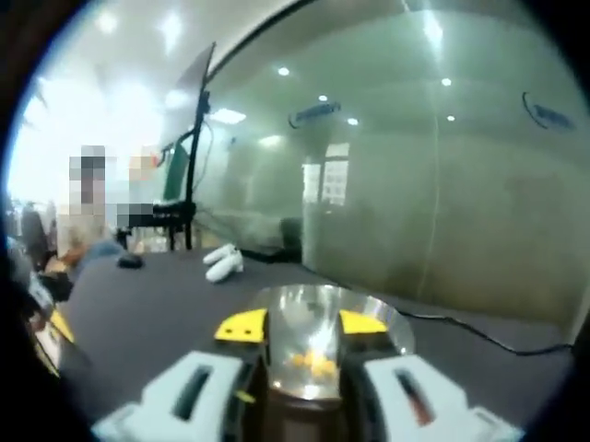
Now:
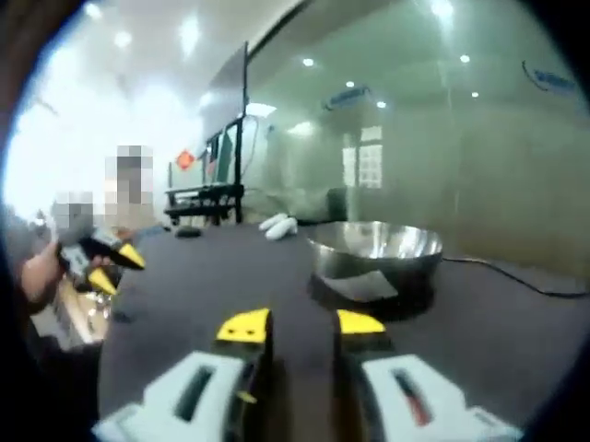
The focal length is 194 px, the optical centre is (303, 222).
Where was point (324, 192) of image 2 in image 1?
[278, 219]
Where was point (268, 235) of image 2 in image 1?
[209, 276]
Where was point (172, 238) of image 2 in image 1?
[114, 266]
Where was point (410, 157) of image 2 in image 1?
[381, 192]
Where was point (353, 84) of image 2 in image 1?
[326, 98]
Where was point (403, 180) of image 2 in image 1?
[369, 217]
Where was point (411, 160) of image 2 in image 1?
[381, 195]
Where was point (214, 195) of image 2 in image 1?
[166, 211]
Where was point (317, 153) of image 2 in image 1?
[276, 174]
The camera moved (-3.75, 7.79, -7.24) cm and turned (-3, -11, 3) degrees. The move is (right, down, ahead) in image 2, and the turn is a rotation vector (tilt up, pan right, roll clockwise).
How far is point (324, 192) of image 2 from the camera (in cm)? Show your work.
Match in image 1: (278, 219)
Lens distortion: small
Corrected for the turn = (278, 219) rotated by (3, 11, -3) degrees = (315, 209)
Shift in y = 209 - 192 = 17 px
Pixels from centre = 209 - 222 = -13 px
Depth = (focal length * move down - pixels from centre * move ahead) / shift = (194 * 7.79 - (-13) * (-7.24)) / 17 = (1511.26 - 94.12) / 17 = 1417.14 / 17 = 83.4 cm
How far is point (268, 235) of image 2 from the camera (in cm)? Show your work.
Match in image 1: (209, 276)
Lens distortion: too large to triangulate
Depth by eye ~ 54.0 cm
